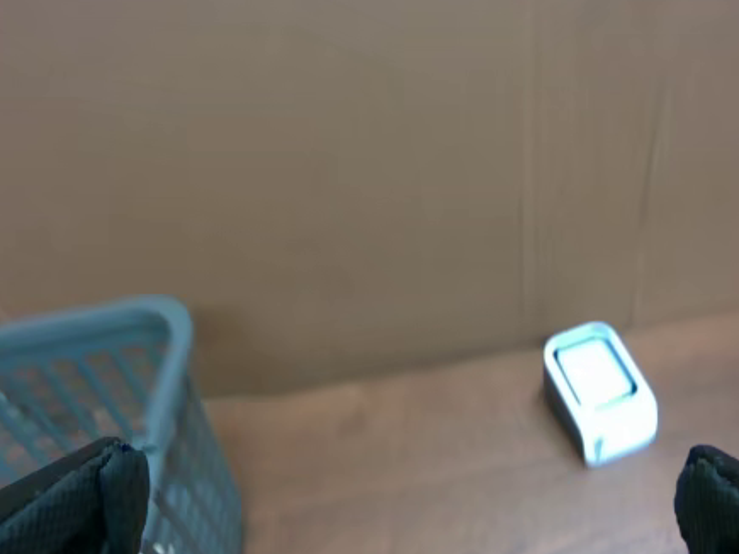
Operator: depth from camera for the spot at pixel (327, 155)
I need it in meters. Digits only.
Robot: 0.560
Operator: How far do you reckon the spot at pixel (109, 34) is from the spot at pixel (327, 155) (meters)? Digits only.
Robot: 0.214
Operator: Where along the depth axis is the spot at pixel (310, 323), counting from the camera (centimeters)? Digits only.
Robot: 70.4
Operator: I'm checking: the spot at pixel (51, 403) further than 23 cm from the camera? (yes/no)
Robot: Yes.
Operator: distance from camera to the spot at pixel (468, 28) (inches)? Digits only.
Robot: 19.0
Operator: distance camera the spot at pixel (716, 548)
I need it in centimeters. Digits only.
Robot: 8.1
